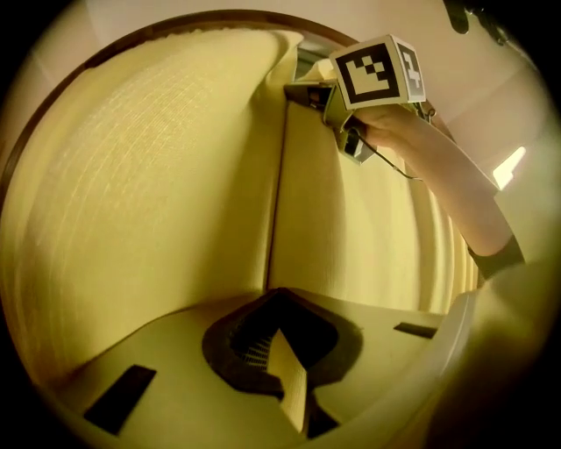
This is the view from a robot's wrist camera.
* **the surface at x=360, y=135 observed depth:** 14 cm
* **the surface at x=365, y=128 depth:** 13 cm
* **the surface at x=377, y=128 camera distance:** 12 cm
